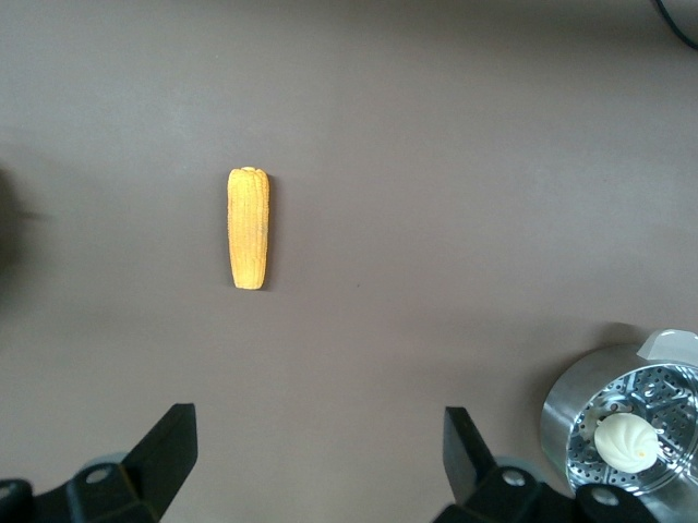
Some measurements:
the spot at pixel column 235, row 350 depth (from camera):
59.0 cm.
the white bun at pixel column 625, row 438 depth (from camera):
56.9 cm.
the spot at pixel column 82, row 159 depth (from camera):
55.5 cm.
